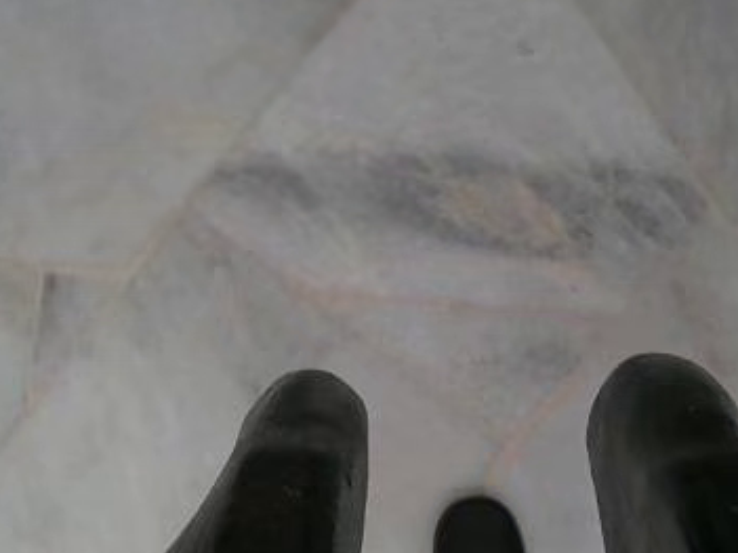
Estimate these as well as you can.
Straight-line distance, the white marble floor at pixel (59, 162) to pixel (663, 144): 47.5 centimeters.
The range from the camera to the white marble floor at pixel (59, 162) is 69.9 centimeters.
The depth of pixel (123, 320) is 67.7 centimeters.
The camera sees pixel (522, 518) at a depth of 63.3 centimeters.
Straight-line distance, pixel (650, 192) to pixel (59, 114): 47.0 centimeters.
Looking through the camera, pixel (612, 1) is about 68.2 centimeters away.
